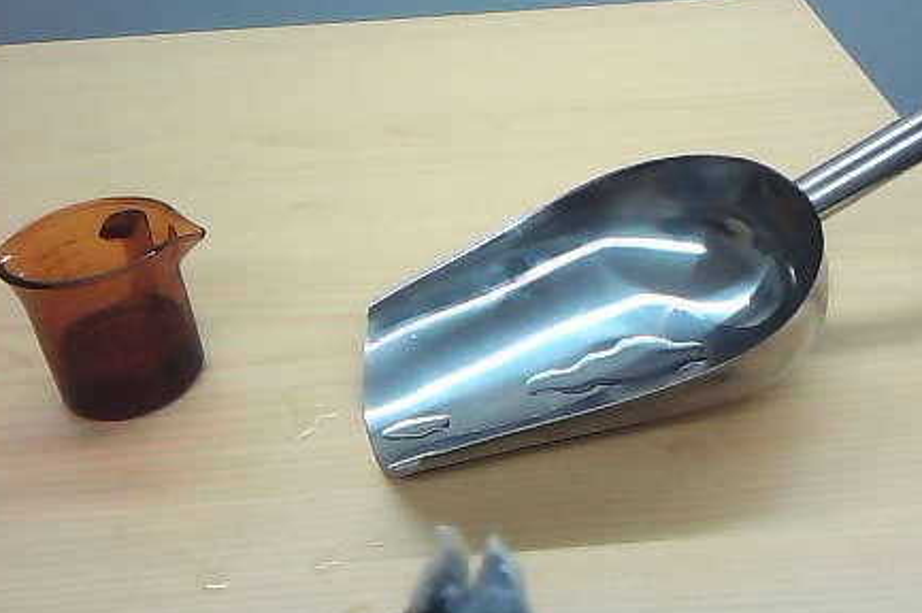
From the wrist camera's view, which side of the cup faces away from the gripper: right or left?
Left.
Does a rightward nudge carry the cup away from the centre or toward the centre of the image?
Toward the centre.
